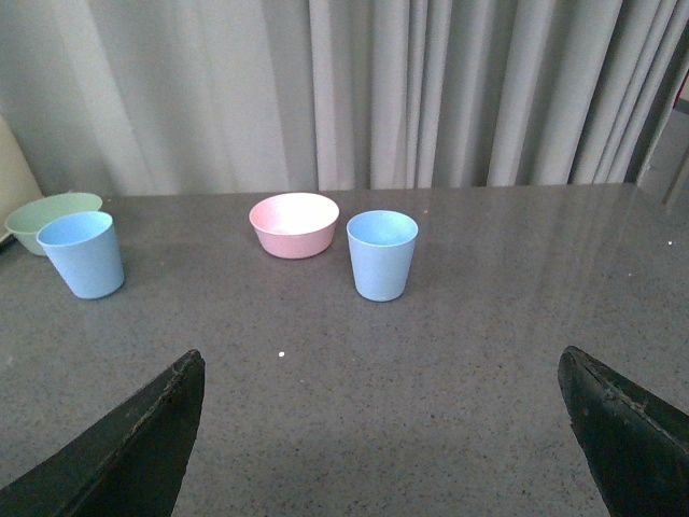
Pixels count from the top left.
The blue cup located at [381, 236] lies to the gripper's right.
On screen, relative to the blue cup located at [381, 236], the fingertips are lower.
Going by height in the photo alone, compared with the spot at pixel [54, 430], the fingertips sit higher.
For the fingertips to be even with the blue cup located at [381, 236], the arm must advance 0.38 metres.
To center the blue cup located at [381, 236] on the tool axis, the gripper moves 0.03 metres to the right and 0.16 metres down.
